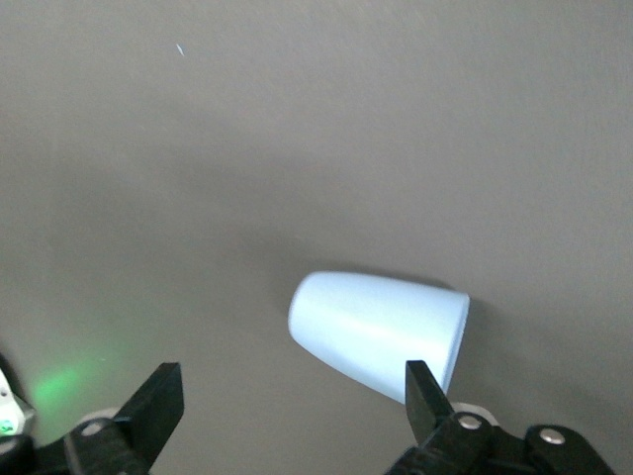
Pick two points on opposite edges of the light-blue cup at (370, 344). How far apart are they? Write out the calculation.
Actual size ≈ 6.9 cm
Endpoints: (362, 383), (386, 278)
Size in pixels = √((386 - 362)² + (383 - 278)²) = 108 px
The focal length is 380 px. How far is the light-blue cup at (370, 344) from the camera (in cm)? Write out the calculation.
Distance from the camera = focal length × actual size / size in pixels = 380 × 6.9 / 108 = 24.3 cm
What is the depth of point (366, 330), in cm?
23.2
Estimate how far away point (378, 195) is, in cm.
27.5
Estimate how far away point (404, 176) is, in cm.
26.5
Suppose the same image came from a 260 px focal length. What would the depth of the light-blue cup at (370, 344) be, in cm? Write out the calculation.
Distance from the camera = focal length × actual size / size in pixels = 260 × 6.9 / 108 = 16.6 cm
